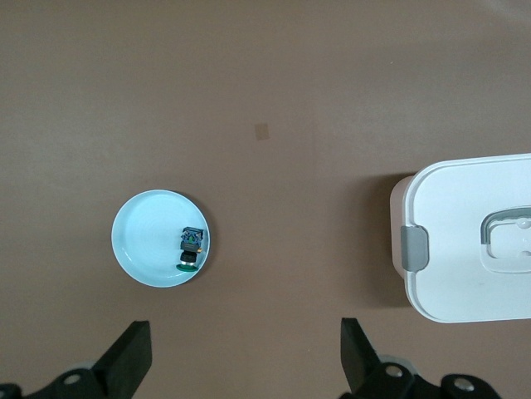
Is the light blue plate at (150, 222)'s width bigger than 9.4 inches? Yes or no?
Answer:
No.
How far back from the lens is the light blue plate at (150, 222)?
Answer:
61.1 centimetres.
